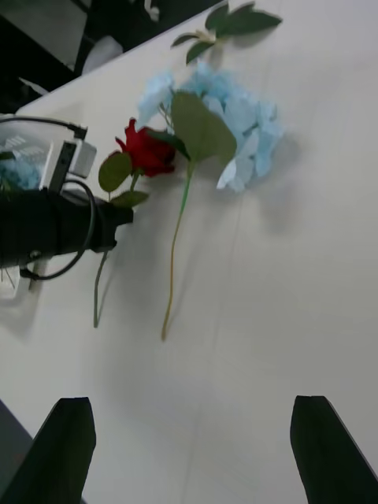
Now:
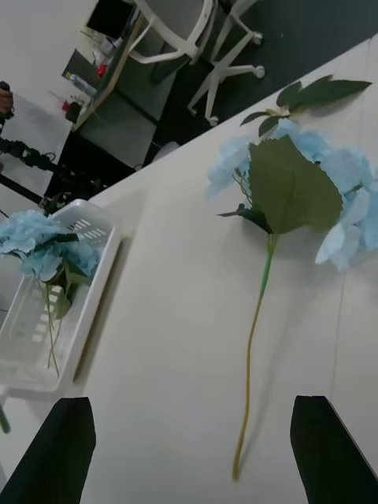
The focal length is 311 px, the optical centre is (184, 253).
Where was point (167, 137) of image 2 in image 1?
[100, 30]
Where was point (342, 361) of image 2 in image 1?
[236, 257]
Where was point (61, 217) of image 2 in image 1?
out of view
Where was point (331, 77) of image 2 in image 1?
[252, 6]
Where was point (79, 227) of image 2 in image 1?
[15, 144]
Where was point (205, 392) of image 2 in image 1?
[142, 286]
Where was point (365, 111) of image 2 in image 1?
[274, 49]
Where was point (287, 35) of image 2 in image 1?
out of view
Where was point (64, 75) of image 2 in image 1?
out of view
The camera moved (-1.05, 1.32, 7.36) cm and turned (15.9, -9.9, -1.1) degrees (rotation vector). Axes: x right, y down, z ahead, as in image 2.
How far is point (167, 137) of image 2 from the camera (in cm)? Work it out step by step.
In image 1: (100, 30)
Lens distortion: small
With the camera's turn undone = (100, 30) rotated by (-15.9, 9.9, 1.1) degrees = (166, 145)
Parallax in y = 145 - 137 = 8 px, too small to triangulate
Depth ≈ 265.2 cm
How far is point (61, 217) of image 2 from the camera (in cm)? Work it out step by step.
In image 1: out of view, so can't triangulate
Depth ≈ 67.6 cm
